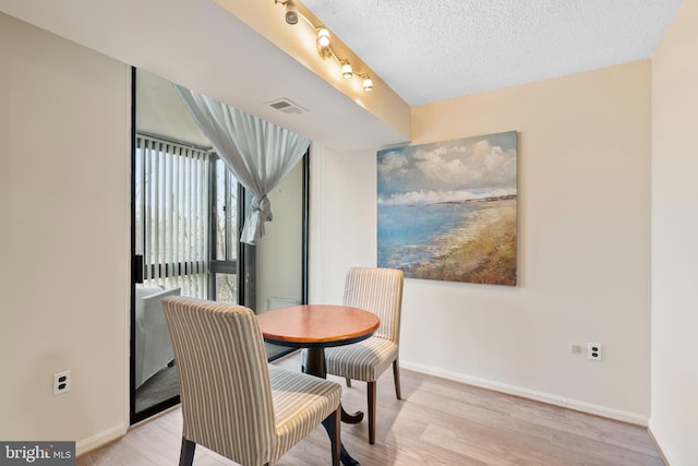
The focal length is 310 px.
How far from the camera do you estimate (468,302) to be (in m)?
2.68

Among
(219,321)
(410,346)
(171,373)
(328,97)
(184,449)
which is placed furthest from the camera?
(410,346)

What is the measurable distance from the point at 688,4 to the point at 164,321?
143 inches

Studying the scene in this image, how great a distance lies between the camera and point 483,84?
8.23 ft

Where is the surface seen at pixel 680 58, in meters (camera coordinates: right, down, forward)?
(1.74, -0.92, 1.65)

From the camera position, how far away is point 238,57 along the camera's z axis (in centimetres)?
155

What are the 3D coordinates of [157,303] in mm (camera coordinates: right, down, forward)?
(-1375, 509, 2260)

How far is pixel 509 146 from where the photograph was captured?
2469 millimetres

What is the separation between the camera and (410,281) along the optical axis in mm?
2943

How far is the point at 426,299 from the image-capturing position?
2.87 metres

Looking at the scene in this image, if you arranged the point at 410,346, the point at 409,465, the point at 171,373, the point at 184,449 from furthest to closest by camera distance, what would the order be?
the point at 410,346, the point at 171,373, the point at 409,465, the point at 184,449

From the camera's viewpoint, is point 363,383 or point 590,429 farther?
point 363,383

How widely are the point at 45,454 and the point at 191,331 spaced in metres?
1.24

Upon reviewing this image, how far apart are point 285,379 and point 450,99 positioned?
255cm

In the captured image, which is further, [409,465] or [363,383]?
[363,383]

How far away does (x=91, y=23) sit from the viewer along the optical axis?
1297 mm

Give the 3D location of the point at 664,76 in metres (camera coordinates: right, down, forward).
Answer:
(1.87, -0.92, 1.86)

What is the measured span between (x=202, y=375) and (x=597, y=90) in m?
3.00

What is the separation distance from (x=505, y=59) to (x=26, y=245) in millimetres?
2987

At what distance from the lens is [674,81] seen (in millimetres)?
1722

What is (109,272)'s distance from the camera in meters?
1.85

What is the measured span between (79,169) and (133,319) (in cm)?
94

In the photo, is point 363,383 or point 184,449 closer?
point 184,449
